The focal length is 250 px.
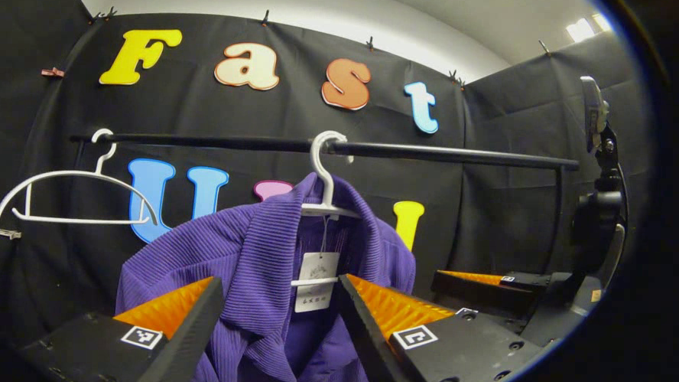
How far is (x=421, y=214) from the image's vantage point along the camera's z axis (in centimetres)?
96.1

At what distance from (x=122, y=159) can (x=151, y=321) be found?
78.7cm

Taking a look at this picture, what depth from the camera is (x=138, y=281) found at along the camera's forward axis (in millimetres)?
144

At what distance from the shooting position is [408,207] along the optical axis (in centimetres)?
93.7

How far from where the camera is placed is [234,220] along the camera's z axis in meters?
0.208

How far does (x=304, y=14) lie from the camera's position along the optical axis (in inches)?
49.71

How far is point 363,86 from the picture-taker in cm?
92.2

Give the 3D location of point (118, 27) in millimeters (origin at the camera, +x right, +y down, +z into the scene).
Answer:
(-946, -837, 503)

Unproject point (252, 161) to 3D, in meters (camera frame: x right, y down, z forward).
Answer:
(-0.273, -0.103, 0.732)

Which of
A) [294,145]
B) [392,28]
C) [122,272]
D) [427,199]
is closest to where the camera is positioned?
[122,272]

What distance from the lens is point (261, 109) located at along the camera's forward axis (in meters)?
0.754

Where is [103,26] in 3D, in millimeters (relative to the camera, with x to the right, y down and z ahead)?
(-1055, -874, 460)

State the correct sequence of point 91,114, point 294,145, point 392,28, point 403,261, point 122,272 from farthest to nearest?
point 392,28 > point 91,114 > point 403,261 > point 294,145 > point 122,272

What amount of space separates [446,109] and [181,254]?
1.255 metres

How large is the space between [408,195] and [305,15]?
58.02 inches

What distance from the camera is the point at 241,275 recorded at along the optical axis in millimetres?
191

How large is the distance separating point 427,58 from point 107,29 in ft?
6.842

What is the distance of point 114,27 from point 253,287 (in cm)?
134.2

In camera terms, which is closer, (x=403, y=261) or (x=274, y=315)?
(x=274, y=315)

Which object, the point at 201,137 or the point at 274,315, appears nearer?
the point at 274,315

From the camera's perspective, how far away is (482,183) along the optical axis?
99.0 cm

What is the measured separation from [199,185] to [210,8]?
1.493 m

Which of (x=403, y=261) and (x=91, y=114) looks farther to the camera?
(x=91, y=114)
